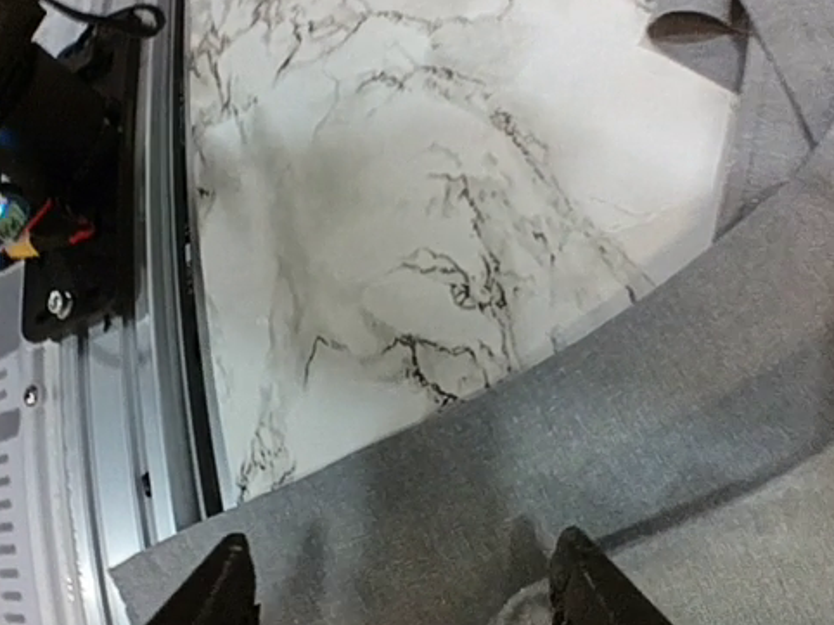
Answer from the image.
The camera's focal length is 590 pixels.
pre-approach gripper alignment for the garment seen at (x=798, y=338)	9.9 cm right, 1.7 cm up
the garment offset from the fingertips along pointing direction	3.9 cm
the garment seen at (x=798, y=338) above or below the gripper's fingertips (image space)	above
